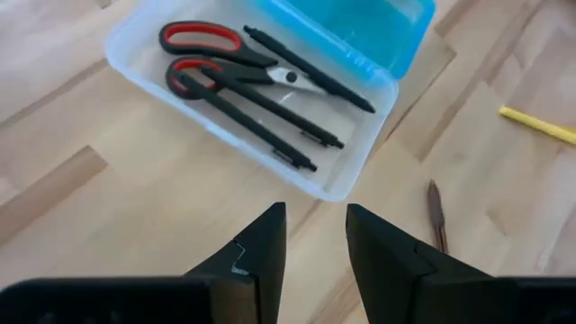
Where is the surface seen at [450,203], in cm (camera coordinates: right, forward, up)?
(16.9, 30.5, -4.0)

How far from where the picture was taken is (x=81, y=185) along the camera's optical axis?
0.22 m

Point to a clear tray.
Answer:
[271,126]

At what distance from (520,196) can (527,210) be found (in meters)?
0.02

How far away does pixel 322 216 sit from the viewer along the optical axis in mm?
264

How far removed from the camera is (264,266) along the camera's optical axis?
2.47 inches

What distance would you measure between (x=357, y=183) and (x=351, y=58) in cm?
11.9

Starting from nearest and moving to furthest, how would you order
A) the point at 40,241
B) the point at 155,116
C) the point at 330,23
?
1. the point at 40,241
2. the point at 155,116
3. the point at 330,23

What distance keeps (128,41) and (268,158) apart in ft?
0.54

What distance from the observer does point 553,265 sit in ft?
1.05

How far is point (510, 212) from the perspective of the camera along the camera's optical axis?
323mm

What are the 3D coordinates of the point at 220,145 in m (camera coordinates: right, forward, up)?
(-0.062, 0.256, 0.018)

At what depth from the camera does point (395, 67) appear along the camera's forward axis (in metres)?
0.32

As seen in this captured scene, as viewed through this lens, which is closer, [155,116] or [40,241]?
[40,241]

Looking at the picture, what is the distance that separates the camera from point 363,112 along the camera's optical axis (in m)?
0.30

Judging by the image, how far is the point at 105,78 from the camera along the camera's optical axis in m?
0.25

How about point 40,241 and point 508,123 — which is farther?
point 508,123

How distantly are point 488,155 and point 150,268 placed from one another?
0.37 metres
